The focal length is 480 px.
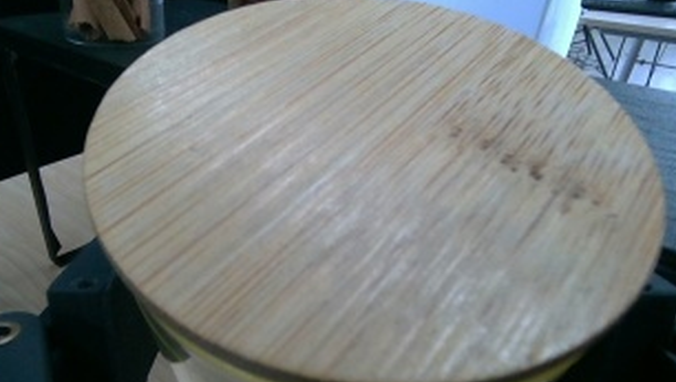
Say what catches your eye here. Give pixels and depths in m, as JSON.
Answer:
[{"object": "lid", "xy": [378, 188], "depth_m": 0.046}]

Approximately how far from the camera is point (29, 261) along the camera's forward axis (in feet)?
1.382

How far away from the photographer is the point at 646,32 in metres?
1.285

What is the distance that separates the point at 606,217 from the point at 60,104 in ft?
4.866

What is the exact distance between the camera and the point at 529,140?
2.07 inches

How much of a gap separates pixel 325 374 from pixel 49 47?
329mm

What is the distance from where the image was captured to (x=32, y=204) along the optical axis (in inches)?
19.77

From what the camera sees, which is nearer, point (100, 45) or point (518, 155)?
point (518, 155)

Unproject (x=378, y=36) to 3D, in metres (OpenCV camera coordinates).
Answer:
(0.005, -0.021, 0.066)

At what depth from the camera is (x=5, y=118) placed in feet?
3.856

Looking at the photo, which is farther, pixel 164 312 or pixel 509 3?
pixel 509 3

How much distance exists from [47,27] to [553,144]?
369mm

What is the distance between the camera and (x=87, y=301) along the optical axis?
6.2 centimetres

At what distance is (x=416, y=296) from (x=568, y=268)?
13mm

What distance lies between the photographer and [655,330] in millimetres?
70

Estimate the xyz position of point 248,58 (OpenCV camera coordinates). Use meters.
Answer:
(-0.011, -0.017, 0.060)

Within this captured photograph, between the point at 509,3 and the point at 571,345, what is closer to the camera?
the point at 571,345

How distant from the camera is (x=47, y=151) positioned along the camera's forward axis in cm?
128.5
